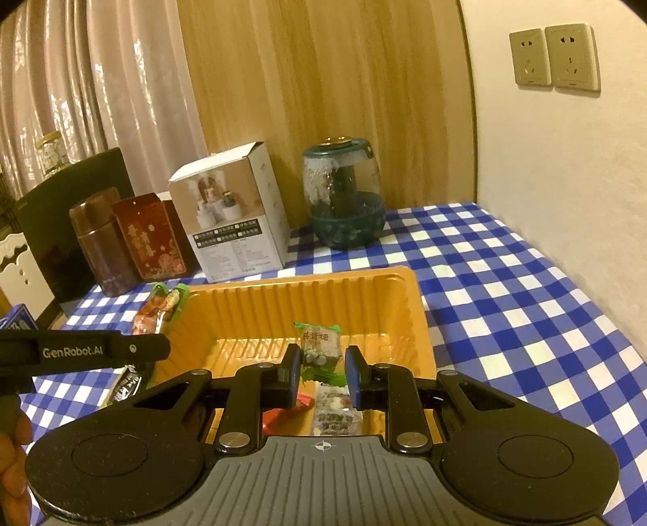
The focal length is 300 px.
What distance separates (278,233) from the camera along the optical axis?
0.480 metres

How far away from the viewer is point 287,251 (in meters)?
0.515

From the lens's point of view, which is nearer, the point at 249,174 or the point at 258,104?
the point at 249,174

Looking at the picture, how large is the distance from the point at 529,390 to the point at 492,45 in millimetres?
515

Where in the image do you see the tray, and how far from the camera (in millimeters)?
(307,283), 314 millimeters

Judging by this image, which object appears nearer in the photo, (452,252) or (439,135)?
(452,252)

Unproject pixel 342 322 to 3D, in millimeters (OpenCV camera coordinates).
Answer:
(21, 46, 322)

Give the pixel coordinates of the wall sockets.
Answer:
(553,57)

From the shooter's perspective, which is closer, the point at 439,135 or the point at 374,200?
the point at 374,200

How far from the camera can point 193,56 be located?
0.390 meters

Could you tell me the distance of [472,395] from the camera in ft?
0.245

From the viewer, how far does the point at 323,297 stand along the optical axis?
0.315 meters

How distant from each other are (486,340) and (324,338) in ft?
0.694

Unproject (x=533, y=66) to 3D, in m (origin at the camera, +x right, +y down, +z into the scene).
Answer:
(0.292, -0.295, 0.262)

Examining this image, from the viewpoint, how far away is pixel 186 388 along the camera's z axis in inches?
3.13

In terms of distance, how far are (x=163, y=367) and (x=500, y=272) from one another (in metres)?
0.433

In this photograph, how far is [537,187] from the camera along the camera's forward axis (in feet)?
1.187

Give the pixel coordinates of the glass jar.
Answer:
[343, 194]

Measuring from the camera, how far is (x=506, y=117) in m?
0.384

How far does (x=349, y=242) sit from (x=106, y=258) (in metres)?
0.450

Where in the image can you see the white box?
(238,218)
